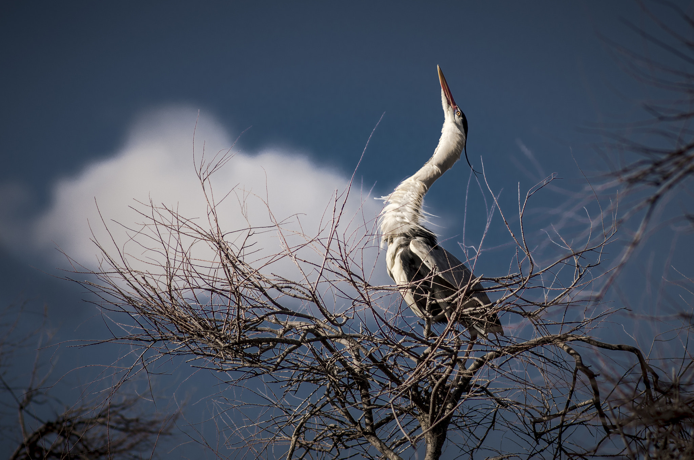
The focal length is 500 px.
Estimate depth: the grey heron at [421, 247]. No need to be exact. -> around 1.29 m
